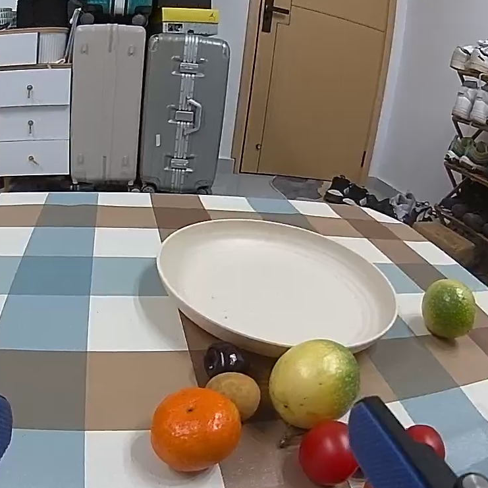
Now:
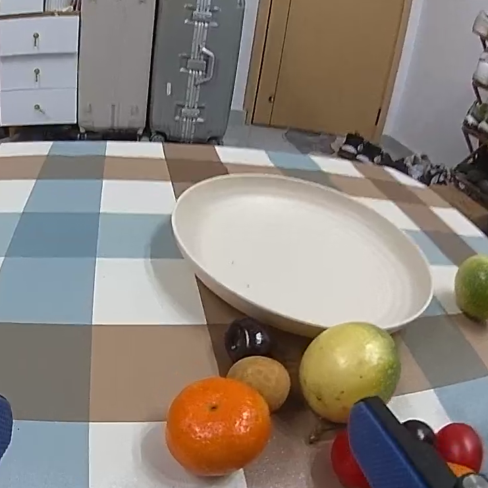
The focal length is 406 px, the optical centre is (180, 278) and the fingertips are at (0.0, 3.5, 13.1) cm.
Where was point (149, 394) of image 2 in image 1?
[137, 409]
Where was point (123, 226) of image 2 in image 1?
[114, 268]
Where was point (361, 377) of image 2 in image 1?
[321, 384]
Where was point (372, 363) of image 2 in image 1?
[330, 372]
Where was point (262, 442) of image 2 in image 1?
[234, 439]
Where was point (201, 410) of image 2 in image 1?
[180, 412]
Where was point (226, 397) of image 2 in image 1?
[201, 401]
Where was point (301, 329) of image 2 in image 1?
[272, 351]
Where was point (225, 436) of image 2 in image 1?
[200, 433]
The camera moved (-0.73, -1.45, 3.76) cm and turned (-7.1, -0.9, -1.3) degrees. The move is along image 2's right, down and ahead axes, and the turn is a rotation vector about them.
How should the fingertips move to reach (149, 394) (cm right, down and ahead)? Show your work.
In image 1: (137, 409)
Lens distortion: small
Corrected for the turn = (137, 409) rotated by (7.1, 0.9, 1.3) degrees = (142, 354)
Parallax in y = 354 - 394 = -40 px
Pixels from centre = 354 - 278 = 76 px
Depth = (focal length * move down - pixels from centre * move ahead) / parallax = (406 * (-1.45) - 76 * 3.76) / (-40) = (-588.7 - 285.76) / (-40) = -874.46 / (-40) = 21.9 cm
Right of the camera: about -1.7 cm
Down from the camera: about 6.5 cm
From the fingertips = (right, down, depth) - fingertips = (-1.7, 6.5, 21.9) - (0.0, 3.5, 13.1) = (-1.7, 3.0, 8.8) cm
Between the fingers? no
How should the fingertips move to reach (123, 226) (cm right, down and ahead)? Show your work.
In image 1: (114, 268)
Lens distortion: small
Corrected for the turn = (114, 268) rotated by (7.1, 0.9, 1.3) degrees = (121, 216)
Parallax in y = 216 - 226 = -10 px
Pixels from centre = 216 - 278 = -62 px
Depth = (focal length * move down - pixels from centre * move ahead) / parallax = (406 * (-1.45) - (-62) * 3.76) / (-10) = (-588.7 - (-233.12)) / (-10) = -355.58 / (-10) = 35.6 cm
Right of the camera = (x - centre x) * depth / focal length = (123 - 180) * 35.6 / 406 = -5.0 cm
Down from the camera = (y - centre y) * depth / focal length = (226 - 278) * 35.6 / 406 = -4.6 cm
From the fingertips = (right, down, depth) - fingertips = (-5.0, -4.6, 35.6) - (0.0, 3.5, 13.1) = (-5.0, -8.1, 22.5) cm
Between the fingers? no
